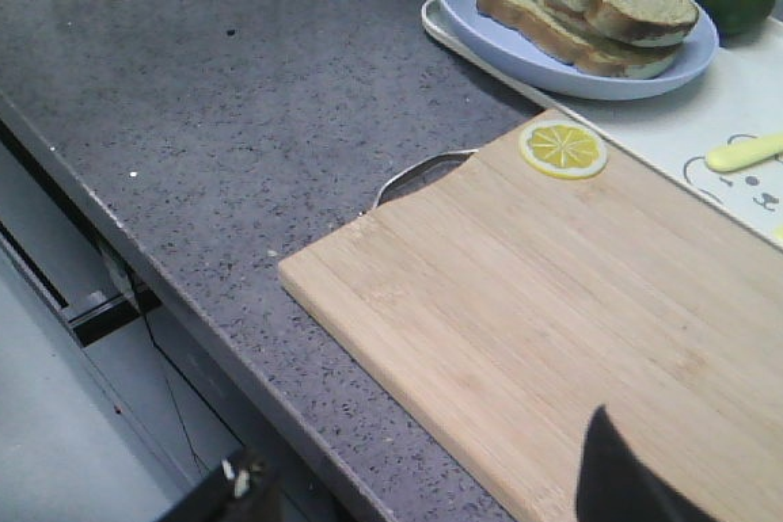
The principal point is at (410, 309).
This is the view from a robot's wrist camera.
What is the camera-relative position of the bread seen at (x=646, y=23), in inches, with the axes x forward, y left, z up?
(18.4, -6.4, 7.8)
